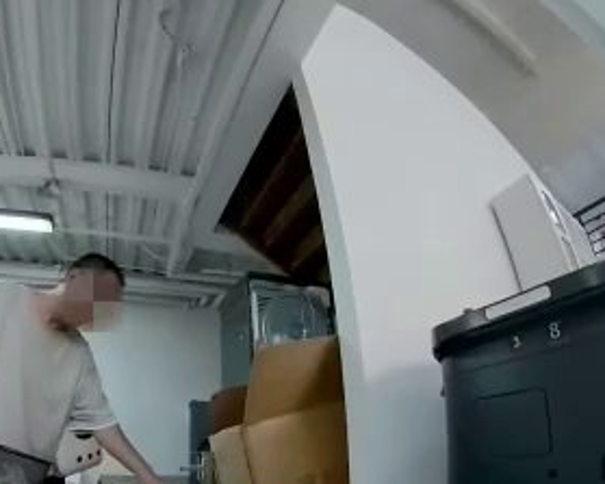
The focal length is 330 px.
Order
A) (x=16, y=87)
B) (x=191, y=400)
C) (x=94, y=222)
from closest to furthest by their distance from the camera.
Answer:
(x=16, y=87)
(x=94, y=222)
(x=191, y=400)

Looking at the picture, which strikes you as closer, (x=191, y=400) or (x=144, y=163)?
(x=144, y=163)

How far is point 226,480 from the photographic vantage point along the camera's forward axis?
98.5 centimetres

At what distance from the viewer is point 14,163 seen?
1.79m

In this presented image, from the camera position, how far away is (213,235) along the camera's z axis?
107.42 inches

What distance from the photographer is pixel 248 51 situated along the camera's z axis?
60.04 inches

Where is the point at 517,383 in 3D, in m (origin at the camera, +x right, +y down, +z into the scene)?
(0.440, 0.249, 0.586)

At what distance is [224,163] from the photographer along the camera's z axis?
2102mm

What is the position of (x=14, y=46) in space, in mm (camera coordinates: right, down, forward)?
(-1433, -1185, 1293)

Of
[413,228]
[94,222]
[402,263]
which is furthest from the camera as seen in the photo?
[94,222]

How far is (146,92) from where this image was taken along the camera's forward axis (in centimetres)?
180.7

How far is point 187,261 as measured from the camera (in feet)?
10.32

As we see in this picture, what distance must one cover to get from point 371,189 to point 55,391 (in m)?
1.36

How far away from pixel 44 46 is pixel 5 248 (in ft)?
8.12

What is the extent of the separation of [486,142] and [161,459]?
4.13 m

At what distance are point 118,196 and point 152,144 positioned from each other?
2.133 ft

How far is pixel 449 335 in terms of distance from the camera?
2.307 feet

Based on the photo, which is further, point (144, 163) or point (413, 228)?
point (144, 163)

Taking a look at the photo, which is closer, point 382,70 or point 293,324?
point 293,324

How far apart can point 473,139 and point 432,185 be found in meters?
1.15

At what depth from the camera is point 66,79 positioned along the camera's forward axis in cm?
156.3

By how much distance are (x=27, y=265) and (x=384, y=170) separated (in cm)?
354.0

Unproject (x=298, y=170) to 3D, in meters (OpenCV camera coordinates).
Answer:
(-0.022, -0.486, 2.302)
